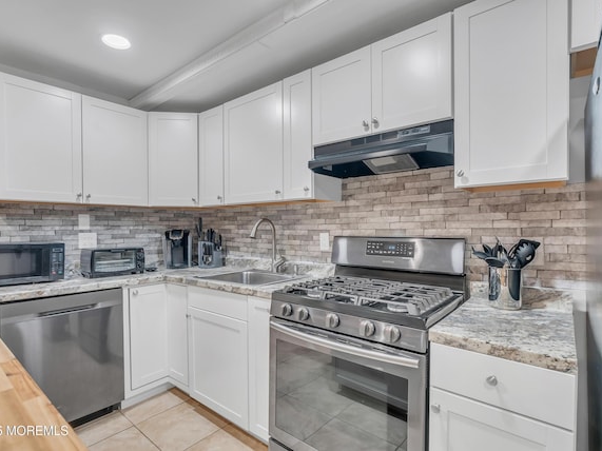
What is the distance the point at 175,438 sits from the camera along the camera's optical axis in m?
2.01

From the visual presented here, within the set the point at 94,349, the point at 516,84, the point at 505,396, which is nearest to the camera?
the point at 505,396

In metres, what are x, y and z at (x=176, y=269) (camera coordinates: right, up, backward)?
(-1.08, -0.38, -2.87)

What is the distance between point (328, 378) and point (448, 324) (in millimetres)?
603

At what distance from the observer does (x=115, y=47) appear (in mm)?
2113

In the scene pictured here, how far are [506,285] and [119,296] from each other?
7.63ft

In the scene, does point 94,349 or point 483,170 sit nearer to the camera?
point 483,170

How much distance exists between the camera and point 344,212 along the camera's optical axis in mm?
2283

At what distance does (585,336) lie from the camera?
1440 millimetres

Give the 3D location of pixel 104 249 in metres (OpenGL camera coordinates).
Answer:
(-1.45, -0.18, -2.44)

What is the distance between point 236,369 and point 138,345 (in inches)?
34.2

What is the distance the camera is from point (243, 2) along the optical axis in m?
1.70

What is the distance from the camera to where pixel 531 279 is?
61.7 inches

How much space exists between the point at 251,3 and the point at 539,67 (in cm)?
138

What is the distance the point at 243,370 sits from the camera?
6.40 ft

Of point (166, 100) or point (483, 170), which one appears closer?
point (483, 170)

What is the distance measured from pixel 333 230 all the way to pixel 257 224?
545 mm

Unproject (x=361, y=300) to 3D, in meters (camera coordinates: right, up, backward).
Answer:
(0.27, -0.34, -1.49)

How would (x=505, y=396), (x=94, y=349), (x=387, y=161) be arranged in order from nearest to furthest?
1. (x=505, y=396)
2. (x=387, y=161)
3. (x=94, y=349)

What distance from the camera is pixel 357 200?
221cm

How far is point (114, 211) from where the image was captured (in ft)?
9.33

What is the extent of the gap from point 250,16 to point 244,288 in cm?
152

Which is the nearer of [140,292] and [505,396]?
[505,396]
